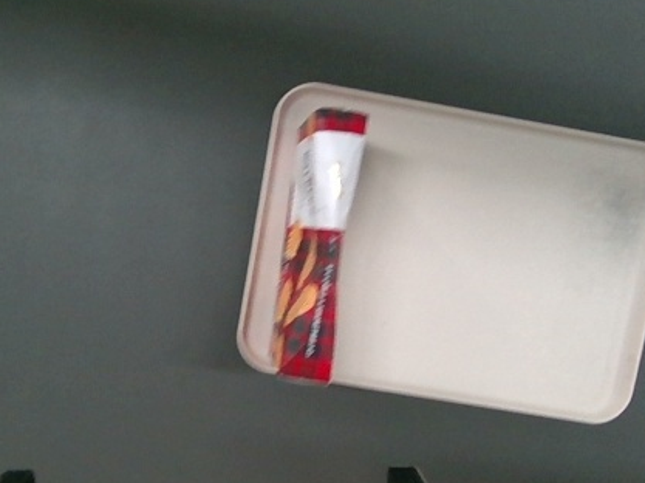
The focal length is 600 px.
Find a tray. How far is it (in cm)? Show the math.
Position in the image: (506, 239)
Edges: (434, 398), (481, 114)
Span in pixels = sqrt((481 - 434)^2 + (398 - 114)^2) = 288 px
Actual span: about 26.9 cm
Distance from the camera = focal length * actual span / span in pixels = 600 * 26.9 / 288 = 56.0 cm
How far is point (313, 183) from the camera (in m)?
0.464
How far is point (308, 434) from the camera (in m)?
0.574
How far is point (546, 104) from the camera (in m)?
0.552
